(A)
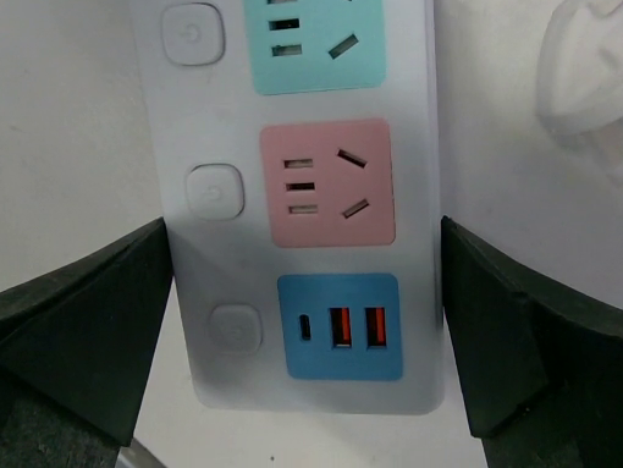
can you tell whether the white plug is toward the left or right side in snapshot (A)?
right
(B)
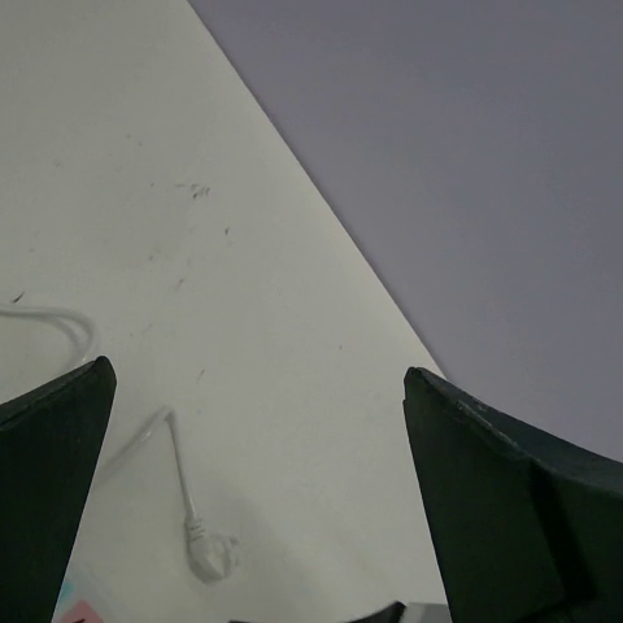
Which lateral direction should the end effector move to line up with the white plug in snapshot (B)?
left
